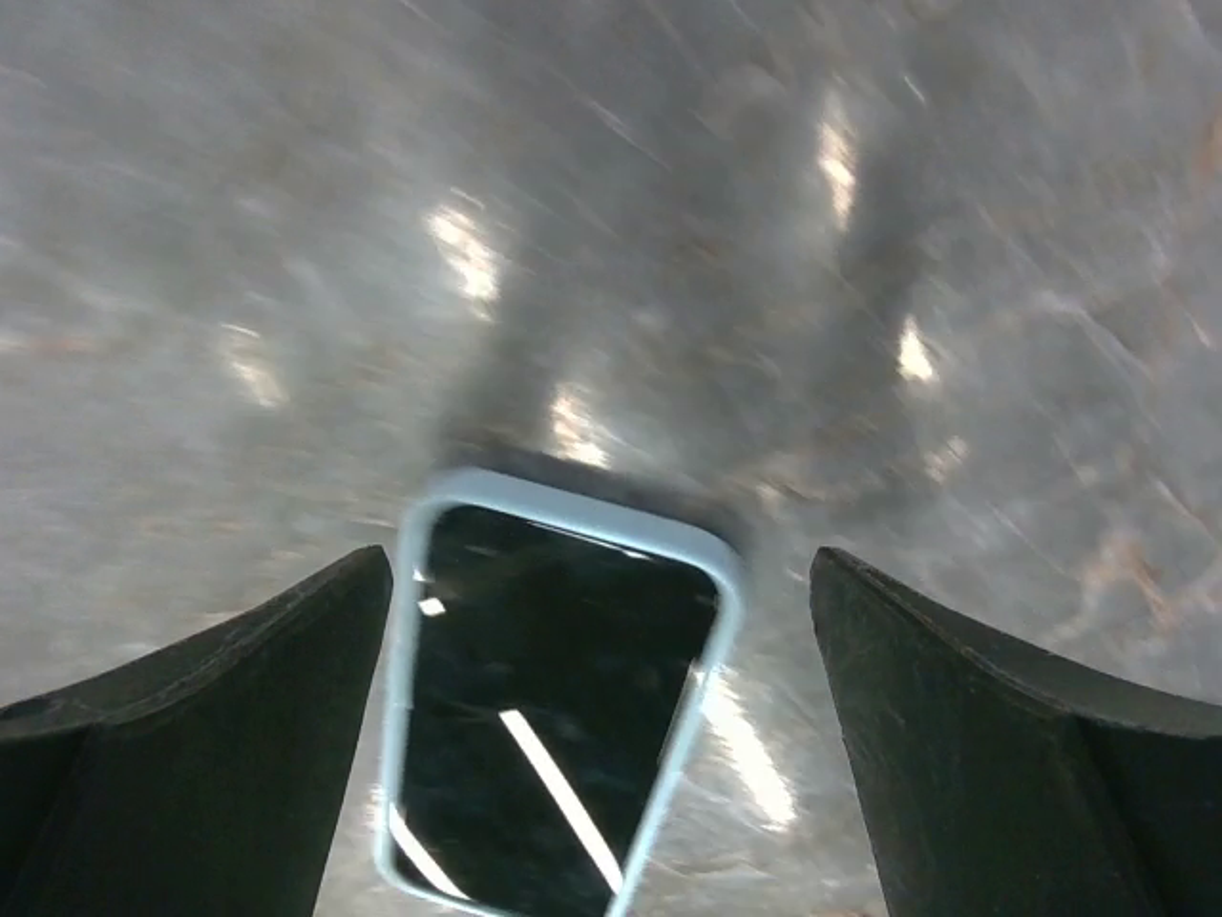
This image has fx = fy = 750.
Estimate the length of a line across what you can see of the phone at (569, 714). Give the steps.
Actual size: about 8.2 cm
Edges: (389, 667), (690, 746)
Apparent size = sqrt((690 - 389)^2 + (746 - 667)^2) = 311 px
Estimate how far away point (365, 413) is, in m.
0.165
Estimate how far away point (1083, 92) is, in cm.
11.8
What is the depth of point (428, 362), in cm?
15.7
